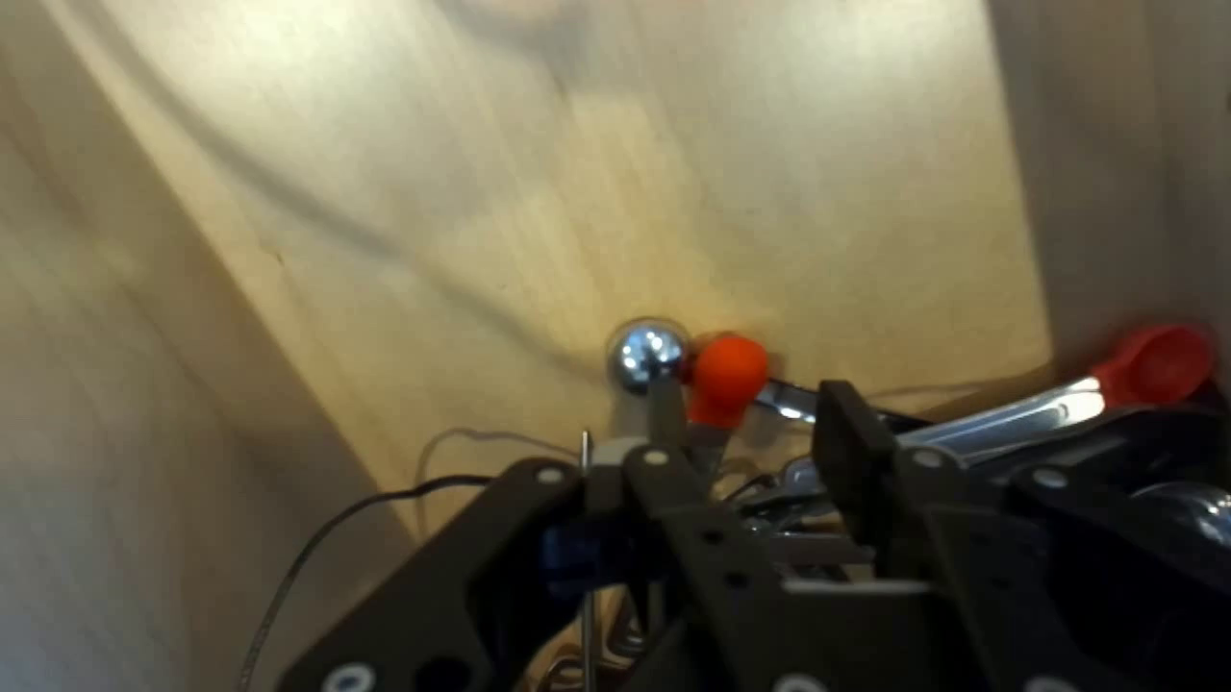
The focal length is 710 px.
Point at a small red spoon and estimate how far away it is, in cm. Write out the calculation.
Pixel: (729, 377)
Edge pixels: (711, 425), (741, 336)
Size in the image = sqrt((741 - 711)**2 + (425 - 336)**2) = 94 px
True size ~ 2.5 cm
Distance from the camera = focal length * true size / size in the image = 710 * 2.5 / 94 = 18.9 cm
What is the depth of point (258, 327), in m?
0.174
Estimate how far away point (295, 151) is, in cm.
15.9
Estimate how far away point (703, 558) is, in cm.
9.1
